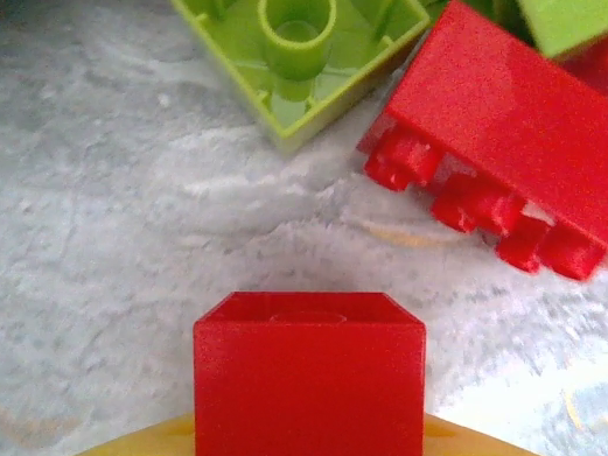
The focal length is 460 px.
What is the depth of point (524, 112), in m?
0.068
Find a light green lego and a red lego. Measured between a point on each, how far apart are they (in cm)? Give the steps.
Light green lego: at (304, 48), depth ≈ 7.6 cm
Red lego: at (309, 379), depth ≈ 5.8 cm
Offset across the image ≈ 5.1 cm
Depth offset = 7.6 − 5.8 = 1.8 cm
Total distance = √(offset across the image² + depth offset²) = √(5.1² + 1.8²) = 5.4 cm
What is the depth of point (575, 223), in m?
0.069
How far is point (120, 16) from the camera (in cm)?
9.6
